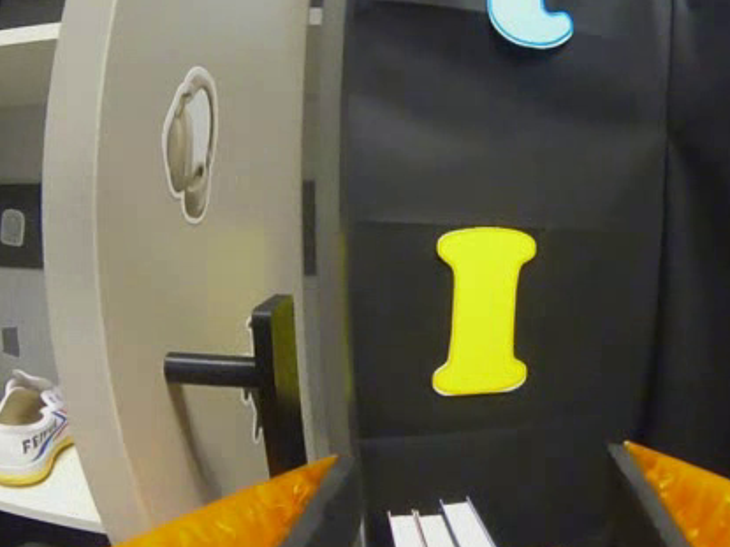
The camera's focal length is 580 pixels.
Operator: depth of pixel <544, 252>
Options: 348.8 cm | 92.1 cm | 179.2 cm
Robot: 92.1 cm
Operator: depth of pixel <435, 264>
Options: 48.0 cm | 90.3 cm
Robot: 90.3 cm
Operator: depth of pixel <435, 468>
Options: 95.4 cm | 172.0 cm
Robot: 95.4 cm
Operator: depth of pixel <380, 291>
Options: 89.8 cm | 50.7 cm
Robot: 89.8 cm
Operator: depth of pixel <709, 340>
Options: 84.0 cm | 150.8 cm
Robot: 84.0 cm
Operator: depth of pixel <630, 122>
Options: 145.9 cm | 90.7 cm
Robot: 90.7 cm
